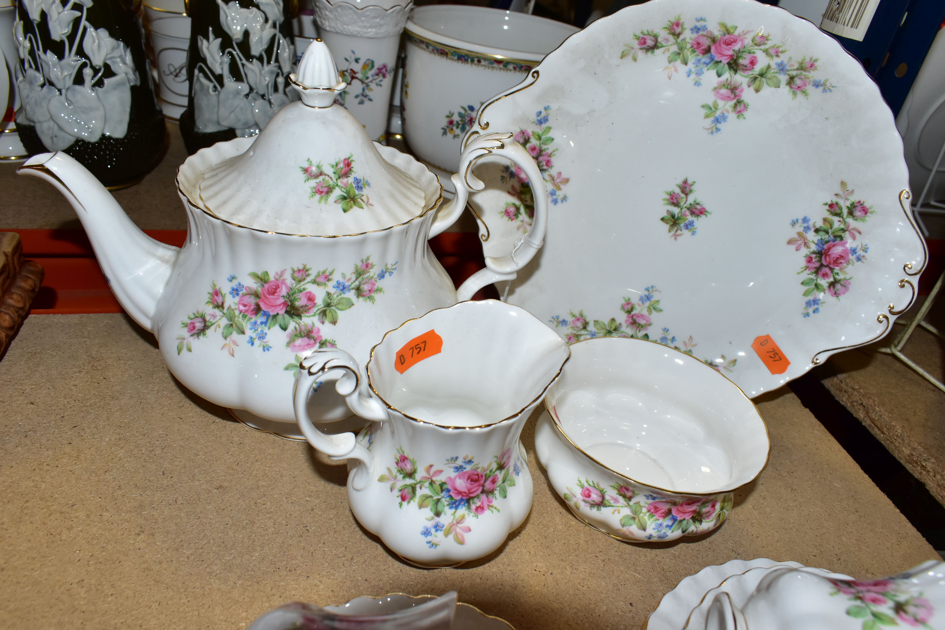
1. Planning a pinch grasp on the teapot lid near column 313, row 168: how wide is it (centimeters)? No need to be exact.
9 cm.
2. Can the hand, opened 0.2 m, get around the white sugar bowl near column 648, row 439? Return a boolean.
True
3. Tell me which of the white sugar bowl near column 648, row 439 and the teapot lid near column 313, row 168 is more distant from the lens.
The white sugar bowl.
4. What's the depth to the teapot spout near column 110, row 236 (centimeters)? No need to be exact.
38 cm.
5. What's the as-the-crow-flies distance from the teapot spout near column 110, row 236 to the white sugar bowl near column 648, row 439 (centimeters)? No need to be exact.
28 cm.
